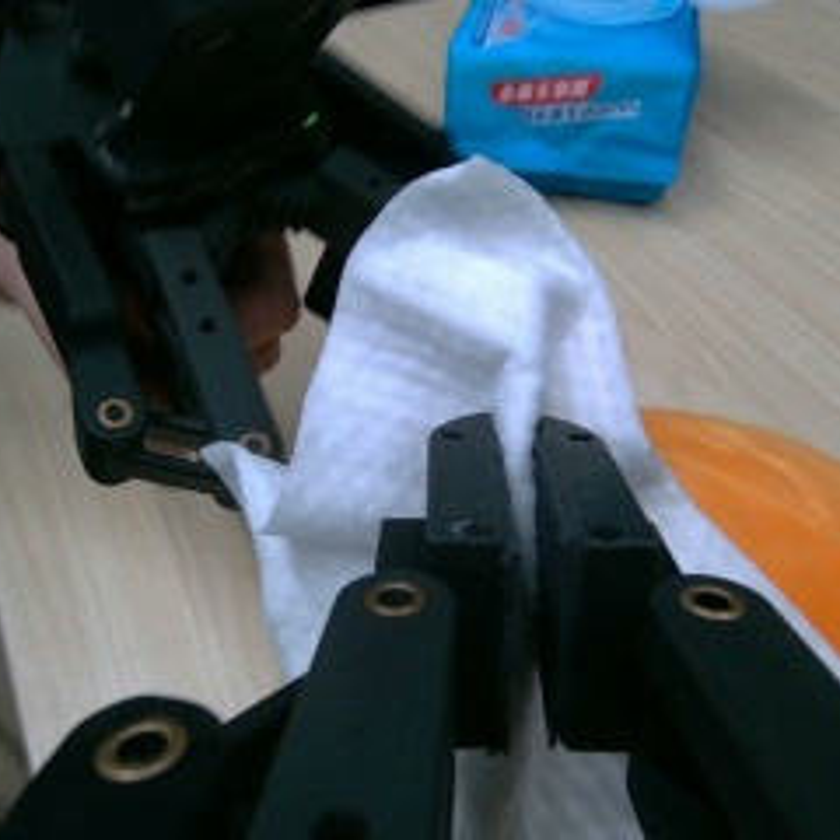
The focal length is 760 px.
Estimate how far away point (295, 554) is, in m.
0.114
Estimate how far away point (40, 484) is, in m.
0.257
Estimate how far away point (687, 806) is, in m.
0.061
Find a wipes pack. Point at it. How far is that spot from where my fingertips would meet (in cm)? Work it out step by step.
Where the fingertips would meet: at (493, 464), depth ≈ 11.2 cm
Wipes pack: at (575, 71), depth ≈ 33.0 cm
Forward = object depth − fingertip depth = 33.0 − 11.2 = 21.8 cm
Right of the fingertips ≈ 5.3 cm
Down from the fingertips ≈ -15.8 cm
Total distance = √(forward² + right² + down²) = √(21.8² + 5.3² + (-15.8)²) = 27.4 cm
